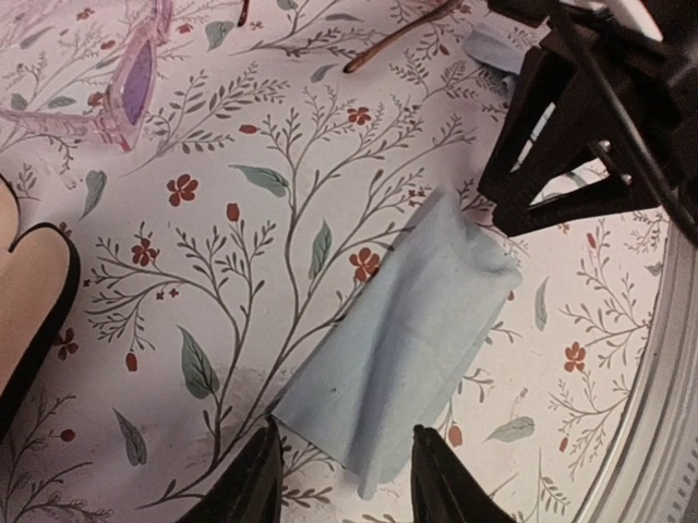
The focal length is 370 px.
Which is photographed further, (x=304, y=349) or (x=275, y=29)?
(x=275, y=29)

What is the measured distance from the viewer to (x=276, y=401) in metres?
0.145

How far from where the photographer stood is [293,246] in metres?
0.169

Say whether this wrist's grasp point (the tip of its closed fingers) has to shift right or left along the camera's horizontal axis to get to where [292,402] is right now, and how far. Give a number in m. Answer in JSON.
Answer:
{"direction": "left", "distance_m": 0.022}

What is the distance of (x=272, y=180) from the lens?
17.8 centimetres

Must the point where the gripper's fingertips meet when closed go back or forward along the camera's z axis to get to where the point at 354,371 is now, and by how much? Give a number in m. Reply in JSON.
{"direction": "forward", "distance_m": 0.062}

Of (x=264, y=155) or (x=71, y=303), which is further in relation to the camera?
(x=264, y=155)

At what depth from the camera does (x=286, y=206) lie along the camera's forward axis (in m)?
0.174

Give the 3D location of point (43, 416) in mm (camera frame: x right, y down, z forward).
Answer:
(-138, 73, 120)

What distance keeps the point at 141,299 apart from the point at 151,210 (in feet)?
0.141

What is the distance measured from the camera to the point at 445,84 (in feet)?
0.735

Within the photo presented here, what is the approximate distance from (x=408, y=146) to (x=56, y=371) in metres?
0.214

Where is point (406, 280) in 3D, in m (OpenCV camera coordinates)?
(0.028, 0.011, 0.173)

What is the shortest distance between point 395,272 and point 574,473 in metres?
0.154

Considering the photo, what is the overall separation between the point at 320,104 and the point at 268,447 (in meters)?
0.177

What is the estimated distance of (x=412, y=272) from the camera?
6.86 inches

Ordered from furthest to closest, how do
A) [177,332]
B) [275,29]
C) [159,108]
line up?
[275,29]
[159,108]
[177,332]

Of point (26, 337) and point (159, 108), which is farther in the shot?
point (159, 108)

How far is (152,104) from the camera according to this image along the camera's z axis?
7.09 inches

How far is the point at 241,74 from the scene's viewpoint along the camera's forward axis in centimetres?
19.6

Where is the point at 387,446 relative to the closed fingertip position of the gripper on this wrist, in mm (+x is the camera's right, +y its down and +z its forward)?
(18, 31, 53)

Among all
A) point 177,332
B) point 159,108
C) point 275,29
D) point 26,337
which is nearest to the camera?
point 26,337

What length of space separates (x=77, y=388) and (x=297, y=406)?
10.0 cm

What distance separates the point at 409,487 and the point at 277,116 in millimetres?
197

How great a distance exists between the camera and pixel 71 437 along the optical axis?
120 mm

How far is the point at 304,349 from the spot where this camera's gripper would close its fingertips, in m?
0.065

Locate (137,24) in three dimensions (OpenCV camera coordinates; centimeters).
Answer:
(-14.7, -16.4, 19.9)
